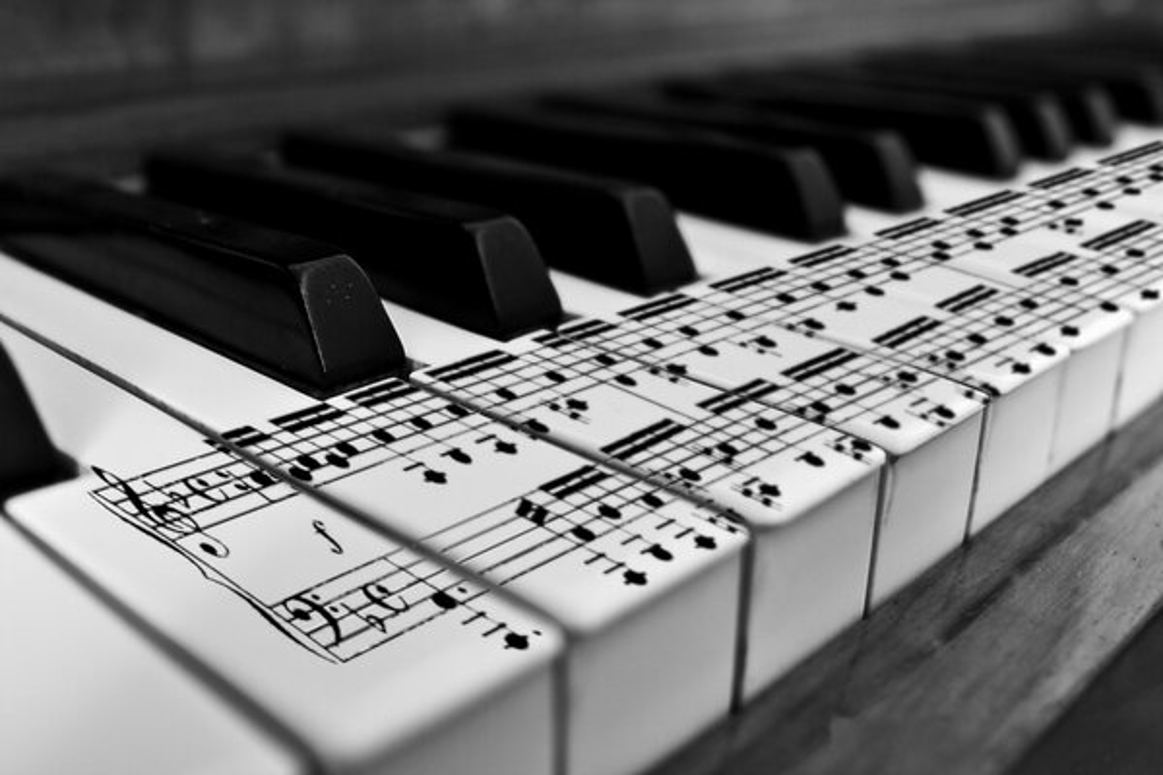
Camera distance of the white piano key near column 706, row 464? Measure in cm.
Its depth is about 19.8cm.
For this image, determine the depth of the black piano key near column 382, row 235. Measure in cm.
Approximately 25.3cm.
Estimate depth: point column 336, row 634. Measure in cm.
Depth: 16.8cm.
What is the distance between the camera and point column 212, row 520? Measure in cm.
That's 18.4cm.
